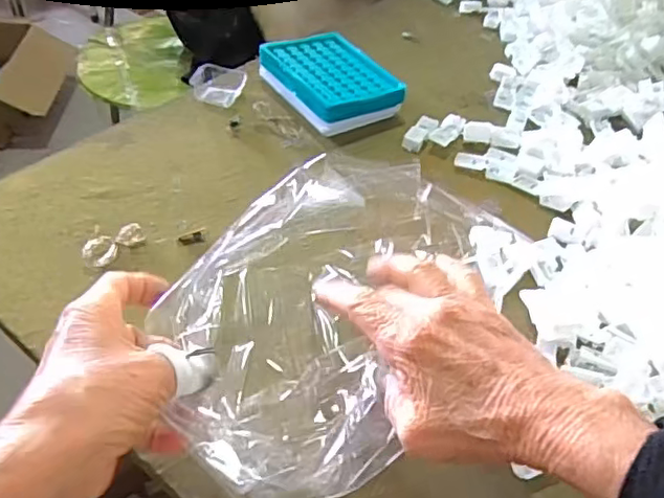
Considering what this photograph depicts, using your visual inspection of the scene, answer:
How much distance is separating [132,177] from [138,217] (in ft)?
0.161

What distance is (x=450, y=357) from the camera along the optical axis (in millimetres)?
301

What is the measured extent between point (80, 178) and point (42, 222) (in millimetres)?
57

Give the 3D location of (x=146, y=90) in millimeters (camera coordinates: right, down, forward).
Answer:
(-347, -296, 1183)

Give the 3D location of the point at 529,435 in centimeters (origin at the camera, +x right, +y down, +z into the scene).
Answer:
(8.7, 8.2, 27.9)

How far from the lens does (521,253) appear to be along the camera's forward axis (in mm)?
511

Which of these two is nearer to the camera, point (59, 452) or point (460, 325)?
point (59, 452)

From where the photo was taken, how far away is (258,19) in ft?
3.979

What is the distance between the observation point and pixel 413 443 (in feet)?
0.984

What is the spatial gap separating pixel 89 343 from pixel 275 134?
13.77 inches

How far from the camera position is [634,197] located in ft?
1.712

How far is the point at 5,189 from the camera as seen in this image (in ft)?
1.728

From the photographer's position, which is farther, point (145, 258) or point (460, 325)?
point (145, 258)

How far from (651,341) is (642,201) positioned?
144 millimetres

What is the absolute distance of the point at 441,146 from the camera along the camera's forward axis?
1.980ft

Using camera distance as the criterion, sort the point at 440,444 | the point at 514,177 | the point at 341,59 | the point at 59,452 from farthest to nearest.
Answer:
the point at 341,59
the point at 514,177
the point at 440,444
the point at 59,452

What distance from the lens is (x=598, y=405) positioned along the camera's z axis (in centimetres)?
28.0

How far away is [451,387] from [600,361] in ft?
0.576

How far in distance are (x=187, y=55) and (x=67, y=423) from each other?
1.144 meters

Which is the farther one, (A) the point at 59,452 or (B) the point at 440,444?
(B) the point at 440,444

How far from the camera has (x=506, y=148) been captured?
0.610 meters

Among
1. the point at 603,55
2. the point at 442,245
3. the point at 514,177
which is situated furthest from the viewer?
the point at 603,55

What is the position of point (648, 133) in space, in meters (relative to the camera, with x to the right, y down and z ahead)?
(0.308, -0.113, 0.616)
